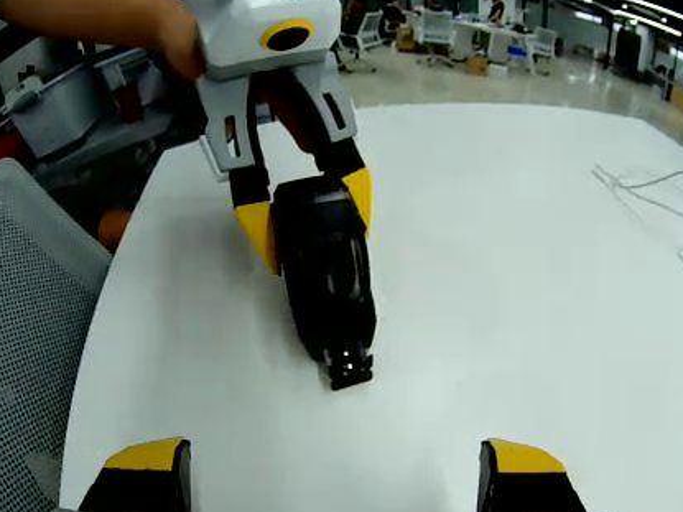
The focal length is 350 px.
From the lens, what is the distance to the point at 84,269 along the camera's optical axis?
0.890 feet

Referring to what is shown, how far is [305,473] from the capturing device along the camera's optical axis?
147 millimetres

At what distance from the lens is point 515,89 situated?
2.962 metres

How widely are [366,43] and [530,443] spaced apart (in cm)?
438.5

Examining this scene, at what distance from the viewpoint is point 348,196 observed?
0.584 ft

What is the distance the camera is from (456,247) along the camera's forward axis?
26.3 centimetres

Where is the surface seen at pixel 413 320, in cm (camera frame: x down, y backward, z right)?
(4.0, -21.5, 4.6)

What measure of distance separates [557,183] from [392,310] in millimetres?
269

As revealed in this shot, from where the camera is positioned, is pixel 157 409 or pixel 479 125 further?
pixel 479 125

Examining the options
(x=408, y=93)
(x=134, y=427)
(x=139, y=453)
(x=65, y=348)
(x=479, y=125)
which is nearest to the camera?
(x=139, y=453)

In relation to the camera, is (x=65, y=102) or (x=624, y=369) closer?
(x=624, y=369)

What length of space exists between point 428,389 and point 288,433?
0.080 m

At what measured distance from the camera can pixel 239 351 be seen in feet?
0.673

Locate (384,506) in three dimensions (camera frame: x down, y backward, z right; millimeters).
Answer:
(117, -133, 21)

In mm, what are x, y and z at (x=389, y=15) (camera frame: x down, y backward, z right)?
(-3334, -3975, 672)

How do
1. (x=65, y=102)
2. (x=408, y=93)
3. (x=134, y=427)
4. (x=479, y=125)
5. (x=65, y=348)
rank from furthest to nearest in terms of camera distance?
(x=408, y=93)
(x=65, y=102)
(x=479, y=125)
(x=65, y=348)
(x=134, y=427)

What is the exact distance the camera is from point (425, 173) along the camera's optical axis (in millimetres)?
352

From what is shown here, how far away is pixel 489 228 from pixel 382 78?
3.433 metres

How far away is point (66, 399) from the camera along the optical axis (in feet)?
0.639

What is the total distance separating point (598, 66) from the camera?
3.677 m

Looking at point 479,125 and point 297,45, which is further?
point 479,125

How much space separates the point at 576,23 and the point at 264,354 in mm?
6005

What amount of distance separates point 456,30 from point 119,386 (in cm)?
461.2
